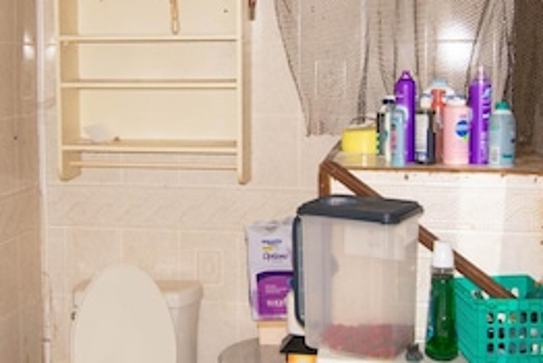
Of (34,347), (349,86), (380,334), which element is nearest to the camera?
(380,334)

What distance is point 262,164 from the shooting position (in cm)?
289

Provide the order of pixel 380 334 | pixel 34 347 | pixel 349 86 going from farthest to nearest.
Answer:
pixel 34 347
pixel 349 86
pixel 380 334

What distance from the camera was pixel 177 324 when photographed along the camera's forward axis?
9.15 feet

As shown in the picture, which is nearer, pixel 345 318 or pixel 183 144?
pixel 345 318

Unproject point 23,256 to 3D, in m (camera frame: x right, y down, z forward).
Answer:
(-0.84, 0.25, 2.88)

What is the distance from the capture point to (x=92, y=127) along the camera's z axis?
2900 millimetres

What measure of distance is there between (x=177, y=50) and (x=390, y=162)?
106 centimetres

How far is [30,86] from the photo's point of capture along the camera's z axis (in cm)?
287

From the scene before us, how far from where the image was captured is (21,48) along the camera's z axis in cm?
280

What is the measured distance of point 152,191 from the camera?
296 centimetres

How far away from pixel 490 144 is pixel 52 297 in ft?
5.55

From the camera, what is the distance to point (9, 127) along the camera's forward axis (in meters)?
2.72

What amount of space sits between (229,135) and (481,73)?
1012 mm

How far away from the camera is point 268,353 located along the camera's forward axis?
2.77 metres

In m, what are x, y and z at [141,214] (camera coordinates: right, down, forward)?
(-0.45, 0.11, 2.97)

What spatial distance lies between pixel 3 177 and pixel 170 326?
2.34 ft

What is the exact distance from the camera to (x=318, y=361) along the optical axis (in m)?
1.82

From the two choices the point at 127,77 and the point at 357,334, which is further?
the point at 127,77

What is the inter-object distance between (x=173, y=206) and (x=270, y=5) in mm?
757

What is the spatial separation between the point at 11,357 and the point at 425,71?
161cm

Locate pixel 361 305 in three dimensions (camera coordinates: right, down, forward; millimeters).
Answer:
(190, 264, 1885)

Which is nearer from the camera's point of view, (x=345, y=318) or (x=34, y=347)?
(x=345, y=318)
